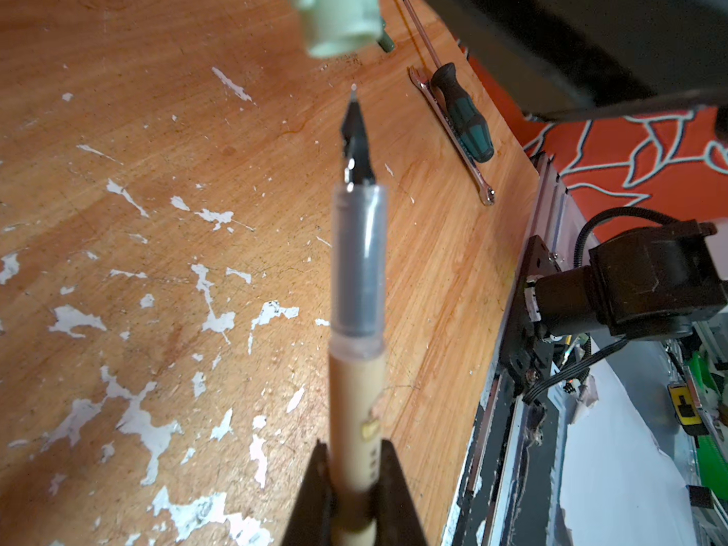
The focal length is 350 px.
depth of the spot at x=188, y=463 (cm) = 15.4
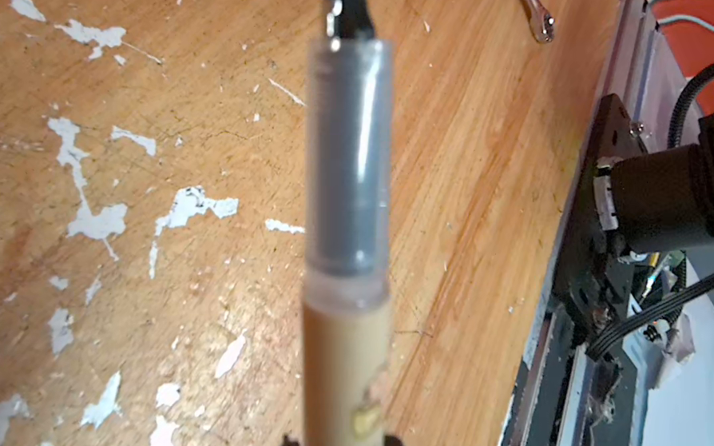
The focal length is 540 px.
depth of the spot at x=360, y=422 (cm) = 7.1
